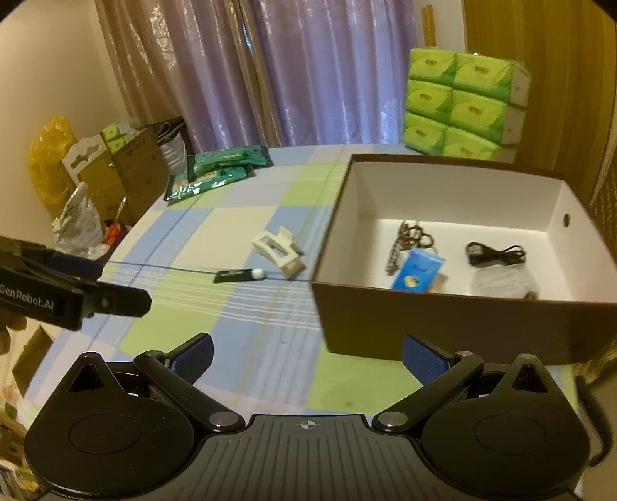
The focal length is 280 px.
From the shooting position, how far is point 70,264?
177mm

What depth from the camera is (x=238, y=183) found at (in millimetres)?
633

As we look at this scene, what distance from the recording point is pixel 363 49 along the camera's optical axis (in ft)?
3.551

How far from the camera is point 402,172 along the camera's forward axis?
383mm

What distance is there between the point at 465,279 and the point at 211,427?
0.369 metres

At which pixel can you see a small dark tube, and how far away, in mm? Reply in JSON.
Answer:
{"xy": [239, 274], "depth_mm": 416}

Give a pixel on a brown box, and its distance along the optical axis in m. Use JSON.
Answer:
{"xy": [443, 320], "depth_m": 0.216}

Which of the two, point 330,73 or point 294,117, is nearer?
point 330,73

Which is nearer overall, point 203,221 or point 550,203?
point 550,203

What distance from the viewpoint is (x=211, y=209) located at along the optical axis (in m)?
0.577

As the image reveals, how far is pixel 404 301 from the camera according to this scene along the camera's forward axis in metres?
0.214

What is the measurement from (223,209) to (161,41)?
1487mm

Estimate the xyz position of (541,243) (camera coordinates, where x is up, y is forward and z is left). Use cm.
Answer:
(3.8, 35.0, -37.6)

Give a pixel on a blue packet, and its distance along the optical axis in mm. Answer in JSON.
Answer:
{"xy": [417, 269], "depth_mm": 330}

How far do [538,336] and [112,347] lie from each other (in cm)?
54.1

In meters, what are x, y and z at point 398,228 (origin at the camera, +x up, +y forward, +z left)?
(0.057, 0.404, -0.133)

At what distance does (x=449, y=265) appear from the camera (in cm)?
36.2

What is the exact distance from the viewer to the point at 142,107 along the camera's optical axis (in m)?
1.540

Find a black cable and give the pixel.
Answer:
(495, 254)

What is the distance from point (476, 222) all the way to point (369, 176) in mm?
189

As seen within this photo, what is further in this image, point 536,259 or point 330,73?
point 330,73
